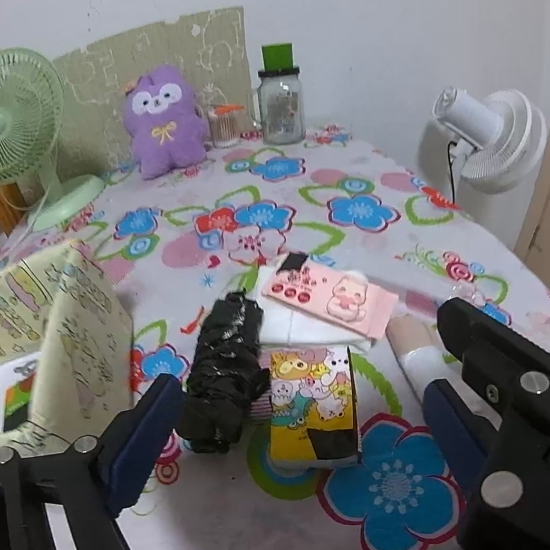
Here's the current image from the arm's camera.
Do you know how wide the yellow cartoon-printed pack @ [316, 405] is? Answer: 48 millimetres
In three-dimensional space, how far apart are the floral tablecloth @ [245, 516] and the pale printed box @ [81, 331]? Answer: 143 millimetres
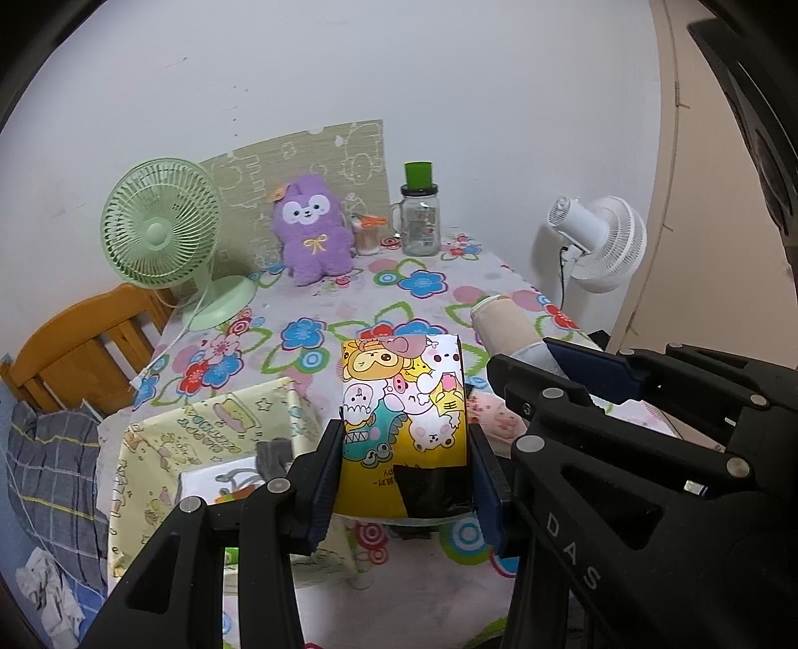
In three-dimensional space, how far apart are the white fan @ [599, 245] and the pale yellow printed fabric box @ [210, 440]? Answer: 896 millimetres
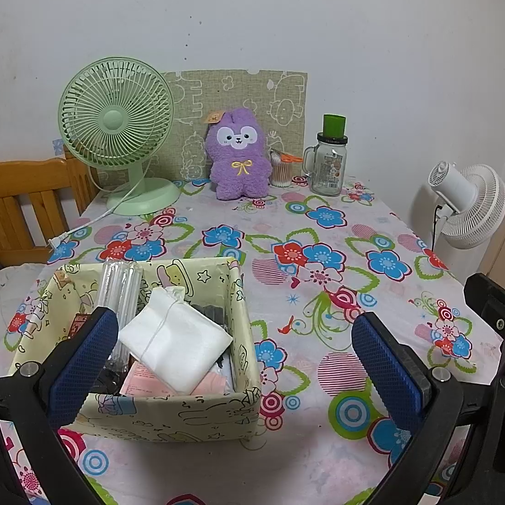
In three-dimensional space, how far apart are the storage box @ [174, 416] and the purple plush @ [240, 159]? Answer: 528 millimetres
